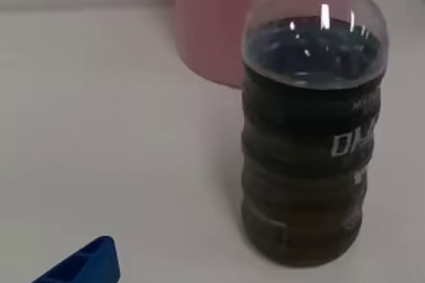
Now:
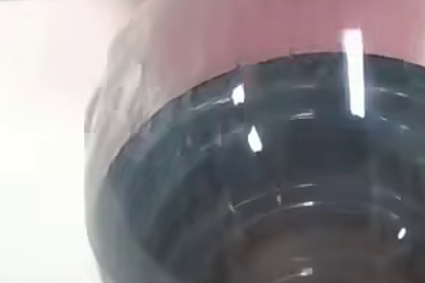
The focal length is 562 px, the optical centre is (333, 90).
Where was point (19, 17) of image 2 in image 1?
[86, 22]
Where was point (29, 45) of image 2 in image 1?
[99, 38]
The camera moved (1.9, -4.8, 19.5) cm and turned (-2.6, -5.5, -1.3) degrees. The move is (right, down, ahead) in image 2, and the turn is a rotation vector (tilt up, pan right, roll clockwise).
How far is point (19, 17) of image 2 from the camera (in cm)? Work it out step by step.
In image 1: (86, 22)
Lens distortion: small
With the camera's turn undone = (86, 22) rotated by (2.6, 5.5, 1.3) degrees = (148, -6)
Disparity in x = 148 - 19 = 129 px
Pixels from centre = 148 - 333 = -185 px
Depth = (focal length × move right - pixels from centre × move ahead) / disparity = (562 × 1.9 - (-185) × 19.5) / 129 = (1067.8 - (-3607.5)) / 129 = 4675.3 / 129 = 36.2 cm
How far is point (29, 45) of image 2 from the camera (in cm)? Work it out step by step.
In image 1: (99, 38)
Lens distortion: small
With the camera's turn undone = (99, 38) rotated by (2.6, 5.5, 1.3) degrees = (160, 10)
Disparity in x = 160 - 29 = 131 px
Pixels from centre = 160 - 333 = -173 px
Depth = (focal length × move right - pixels from centre × move ahead) / disparity = (562 × 1.9 - (-173) × 19.5) / 131 = (1067.8 - (-3373.5)) / 131 = 4441.3 / 131 = 33.9 cm
